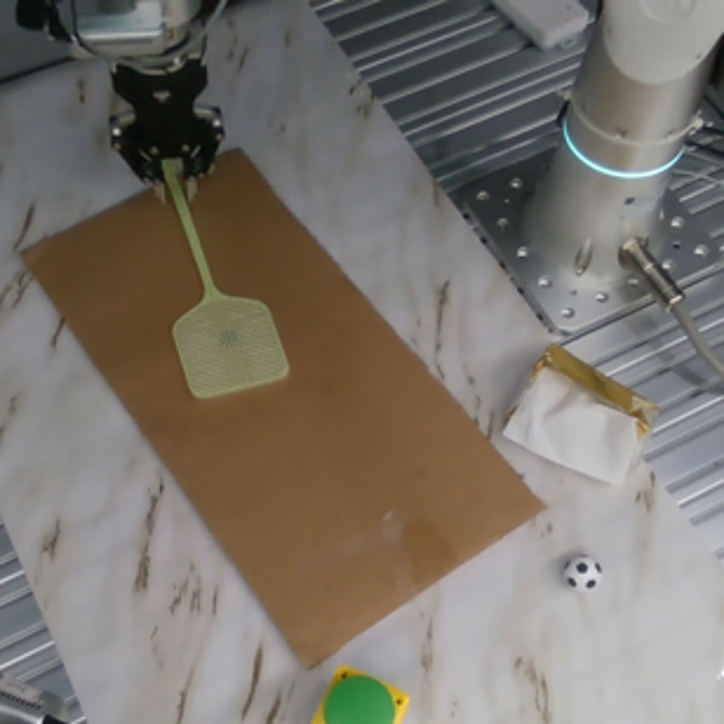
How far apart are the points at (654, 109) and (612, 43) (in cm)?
8.0
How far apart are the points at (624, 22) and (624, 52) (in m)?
0.035
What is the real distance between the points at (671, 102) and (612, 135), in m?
0.065
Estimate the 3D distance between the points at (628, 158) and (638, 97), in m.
0.080
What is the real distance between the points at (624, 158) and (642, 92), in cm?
8.6
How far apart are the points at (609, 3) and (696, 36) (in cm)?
7.9
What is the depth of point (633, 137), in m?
1.040
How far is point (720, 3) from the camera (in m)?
0.885
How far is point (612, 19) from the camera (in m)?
0.940
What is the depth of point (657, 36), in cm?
93.1
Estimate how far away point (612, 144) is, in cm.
105.5
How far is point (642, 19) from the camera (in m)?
0.922
